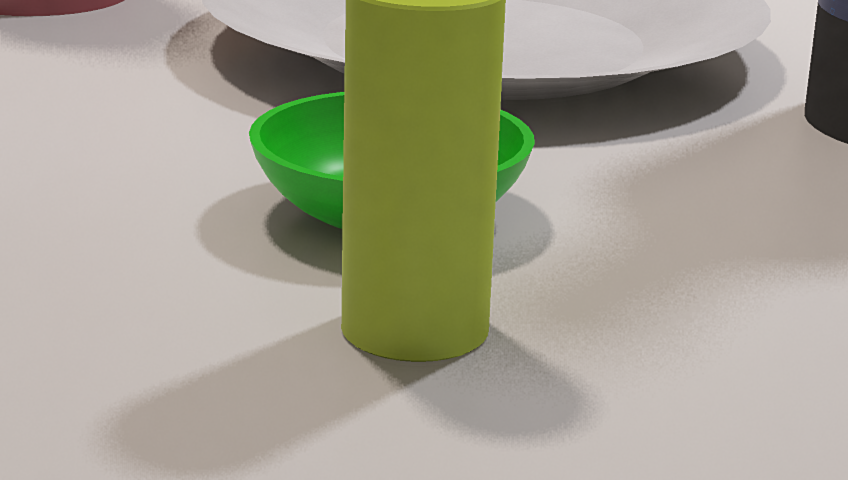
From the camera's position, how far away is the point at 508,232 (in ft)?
1.575

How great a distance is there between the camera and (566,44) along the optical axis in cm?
64.4

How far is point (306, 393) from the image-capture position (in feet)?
1.271

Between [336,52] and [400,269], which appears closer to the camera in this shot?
[400,269]

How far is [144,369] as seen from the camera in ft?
1.299

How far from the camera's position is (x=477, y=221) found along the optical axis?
1.298 ft

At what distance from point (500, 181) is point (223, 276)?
0.079 meters

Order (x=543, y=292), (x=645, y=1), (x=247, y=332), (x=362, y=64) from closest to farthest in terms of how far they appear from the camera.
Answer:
1. (x=362, y=64)
2. (x=247, y=332)
3. (x=543, y=292)
4. (x=645, y=1)

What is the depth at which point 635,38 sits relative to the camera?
65.5cm

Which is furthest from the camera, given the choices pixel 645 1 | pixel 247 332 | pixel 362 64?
pixel 645 1

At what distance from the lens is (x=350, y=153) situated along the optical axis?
0.393 meters

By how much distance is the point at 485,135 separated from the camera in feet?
1.275

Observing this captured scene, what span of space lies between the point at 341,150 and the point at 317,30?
0.487ft

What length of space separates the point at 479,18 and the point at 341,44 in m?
0.264

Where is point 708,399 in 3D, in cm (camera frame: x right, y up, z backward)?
(6.6, -3.7, -39.1)

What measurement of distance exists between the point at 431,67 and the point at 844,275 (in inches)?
5.84

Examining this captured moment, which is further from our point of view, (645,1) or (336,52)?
(645,1)

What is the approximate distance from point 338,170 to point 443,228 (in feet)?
0.395

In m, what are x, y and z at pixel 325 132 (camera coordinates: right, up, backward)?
(-0.030, 0.032, -0.510)

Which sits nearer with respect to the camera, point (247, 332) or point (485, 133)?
point (485, 133)

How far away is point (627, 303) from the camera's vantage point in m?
0.438

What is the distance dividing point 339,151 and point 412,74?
137 millimetres

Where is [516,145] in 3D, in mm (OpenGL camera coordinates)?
(27, 27, -488)
